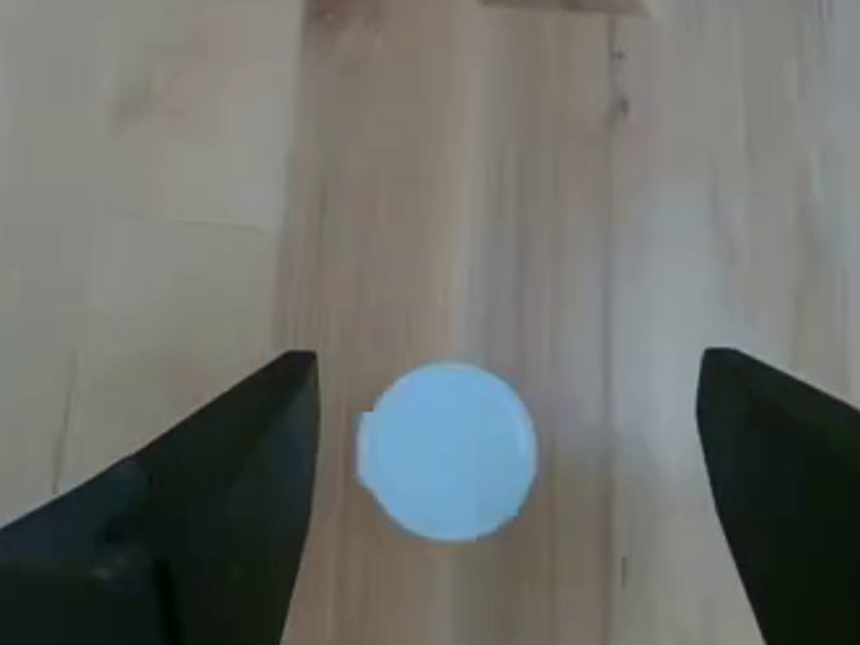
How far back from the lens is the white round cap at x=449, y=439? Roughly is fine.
13 centimeters
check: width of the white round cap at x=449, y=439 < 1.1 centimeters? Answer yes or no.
no
